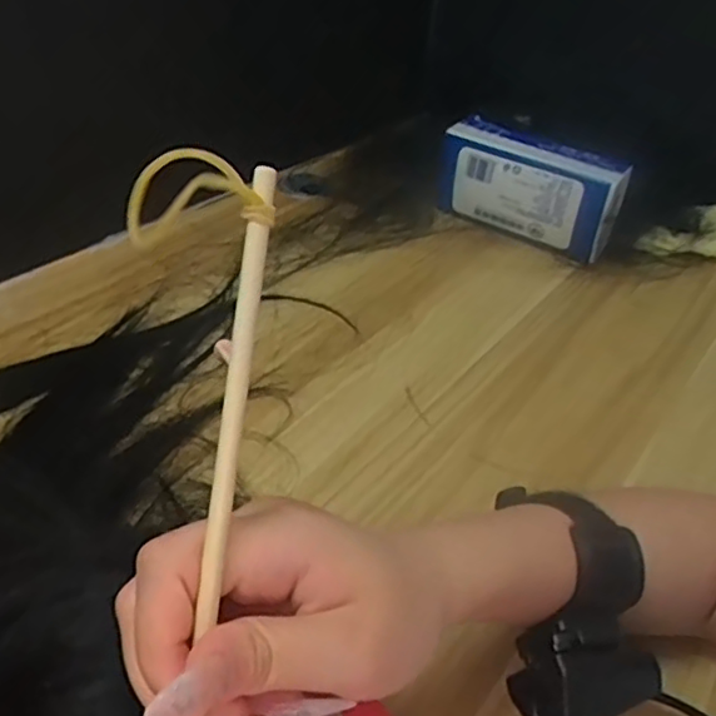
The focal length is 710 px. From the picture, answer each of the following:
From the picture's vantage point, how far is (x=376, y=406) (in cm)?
52.6

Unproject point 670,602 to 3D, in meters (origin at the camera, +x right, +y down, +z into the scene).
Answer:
(0.160, 0.126, 0.366)

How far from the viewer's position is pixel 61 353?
53.4cm

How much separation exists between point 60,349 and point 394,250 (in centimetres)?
32.2

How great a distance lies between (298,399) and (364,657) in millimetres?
322

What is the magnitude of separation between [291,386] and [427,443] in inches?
4.27

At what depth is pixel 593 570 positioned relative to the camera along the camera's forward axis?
310mm

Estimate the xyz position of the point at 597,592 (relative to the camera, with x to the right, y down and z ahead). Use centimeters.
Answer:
(10.5, 10.3, 31.2)

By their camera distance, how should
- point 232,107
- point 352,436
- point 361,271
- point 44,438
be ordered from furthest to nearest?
point 232,107, point 361,271, point 352,436, point 44,438

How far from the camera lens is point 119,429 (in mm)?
481

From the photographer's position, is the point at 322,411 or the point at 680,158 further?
the point at 680,158

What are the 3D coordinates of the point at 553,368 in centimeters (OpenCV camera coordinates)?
(15.7, 0.9, 57.1)

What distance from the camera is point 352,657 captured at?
20.3 cm

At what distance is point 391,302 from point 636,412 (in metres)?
0.22

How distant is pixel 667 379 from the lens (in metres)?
0.58

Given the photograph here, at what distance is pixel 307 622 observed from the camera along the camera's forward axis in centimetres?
20.8

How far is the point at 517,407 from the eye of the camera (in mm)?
530

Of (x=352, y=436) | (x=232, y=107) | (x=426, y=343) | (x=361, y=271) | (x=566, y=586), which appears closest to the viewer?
(x=566, y=586)

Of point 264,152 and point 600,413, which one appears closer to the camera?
point 600,413

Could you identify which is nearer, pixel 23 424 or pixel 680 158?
pixel 23 424

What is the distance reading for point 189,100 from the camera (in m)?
0.88

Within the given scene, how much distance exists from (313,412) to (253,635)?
31.9cm

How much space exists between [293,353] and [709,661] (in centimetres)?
34.0
